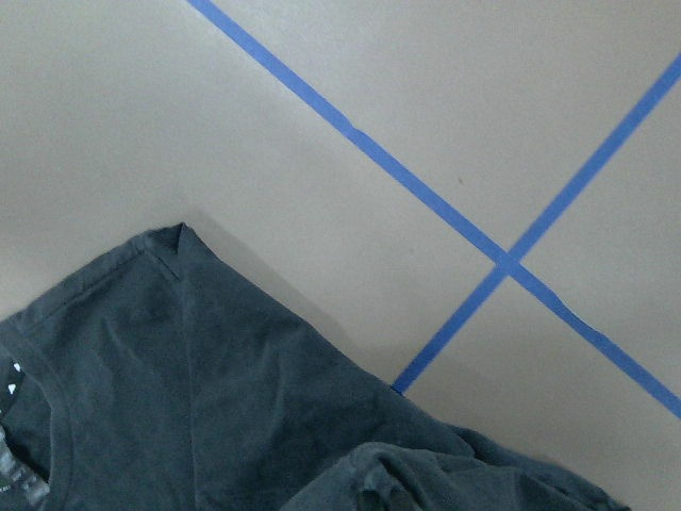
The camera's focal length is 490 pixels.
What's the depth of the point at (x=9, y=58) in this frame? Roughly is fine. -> Maybe 0.34 metres.
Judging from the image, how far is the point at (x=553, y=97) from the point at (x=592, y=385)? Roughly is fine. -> I'd say 0.18 metres.
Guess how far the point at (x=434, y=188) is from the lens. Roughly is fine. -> That's 0.32 metres.
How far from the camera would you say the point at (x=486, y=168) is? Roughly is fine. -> Approximately 0.31 metres.
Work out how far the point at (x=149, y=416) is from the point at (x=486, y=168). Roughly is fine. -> They're about 0.27 metres apart.
